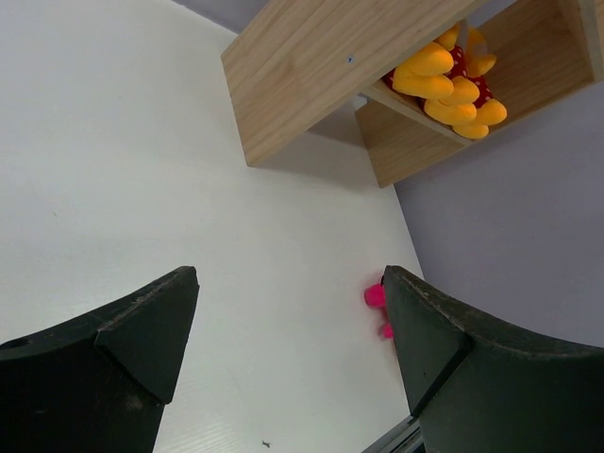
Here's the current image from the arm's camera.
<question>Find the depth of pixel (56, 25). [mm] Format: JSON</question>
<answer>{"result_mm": 400}</answer>
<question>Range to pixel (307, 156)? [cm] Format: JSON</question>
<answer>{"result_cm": 67.1}</answer>
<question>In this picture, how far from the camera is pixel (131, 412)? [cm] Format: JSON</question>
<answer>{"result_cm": 9.5}</answer>
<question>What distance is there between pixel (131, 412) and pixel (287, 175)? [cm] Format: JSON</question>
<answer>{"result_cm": 53.4}</answer>
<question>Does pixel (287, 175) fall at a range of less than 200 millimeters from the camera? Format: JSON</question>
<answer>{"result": false}</answer>
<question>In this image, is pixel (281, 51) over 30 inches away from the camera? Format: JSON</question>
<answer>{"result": false}</answer>
